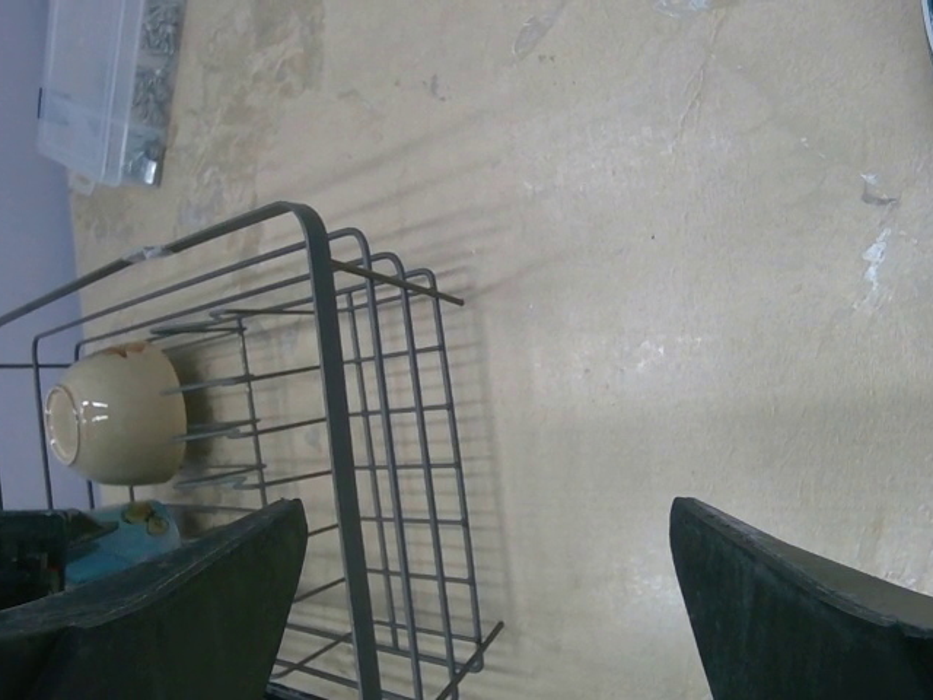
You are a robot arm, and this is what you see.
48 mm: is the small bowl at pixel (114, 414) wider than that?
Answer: yes
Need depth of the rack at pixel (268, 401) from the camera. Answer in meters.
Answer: That's 0.451 m.
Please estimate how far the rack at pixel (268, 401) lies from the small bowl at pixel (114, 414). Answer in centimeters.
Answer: It's about 10.9 cm.
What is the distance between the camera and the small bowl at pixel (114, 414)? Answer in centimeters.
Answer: I'd estimate 44.4 cm.
